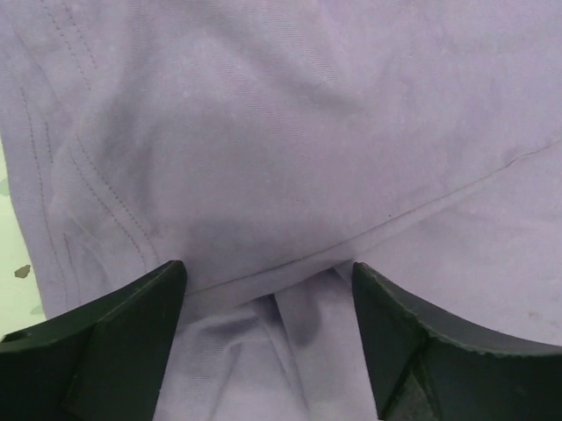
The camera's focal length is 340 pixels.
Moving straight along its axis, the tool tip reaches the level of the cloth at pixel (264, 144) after 0.042 meters.
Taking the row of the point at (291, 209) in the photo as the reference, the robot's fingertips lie below it.
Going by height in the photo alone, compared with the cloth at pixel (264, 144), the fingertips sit lower.
